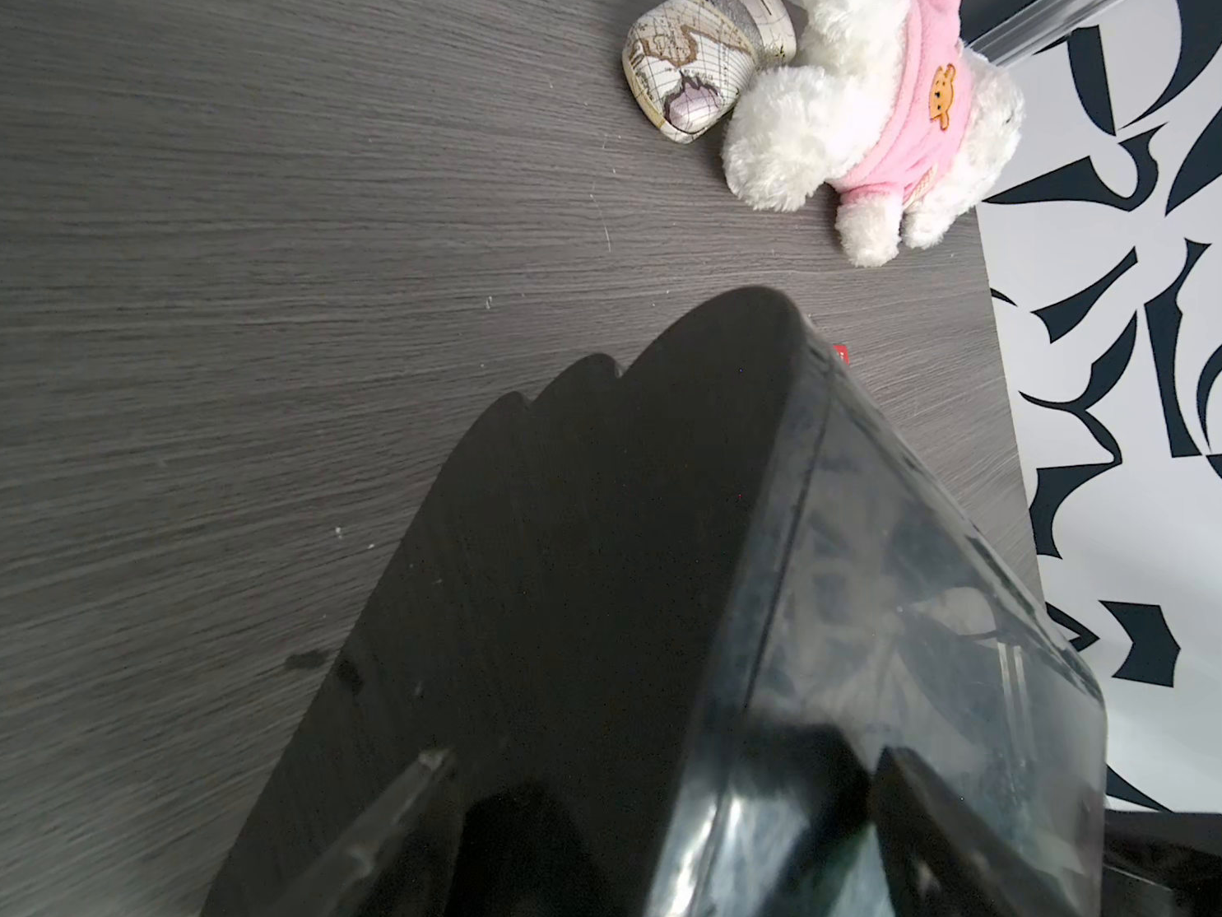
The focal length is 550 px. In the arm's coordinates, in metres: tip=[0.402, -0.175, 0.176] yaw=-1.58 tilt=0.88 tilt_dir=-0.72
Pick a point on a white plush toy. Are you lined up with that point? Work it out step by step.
White plush toy: at (891, 114)
Where the gripper would land if lowered straight down: (657, 784)
Error right in the picture: about 0.274 m
Error up in the picture: about 0.319 m
Picture right, in the arm's axes = (cos(yaw), sin(yaw)) = (cos(-1.58), sin(-1.58)) = (-0.009, -1.000)
Picture up, in the arm's axes = (-sin(yaw), cos(yaw)) = (1.000, -0.009)
Move = error right * picture right + error up * picture up = 0.274 * (-0.009, -1.000) + 0.319 * (1.000, -0.009) = (0.317, -0.277) m
New position = tip + move = (0.402, -0.175) + (0.317, -0.277) = (0.719, -0.452) m
Length of the move = sqrt(0.317^2 + (-0.277)^2) = 0.421 m
Lined up (within 0.02 m)? 0.421 >= 0.02, so no
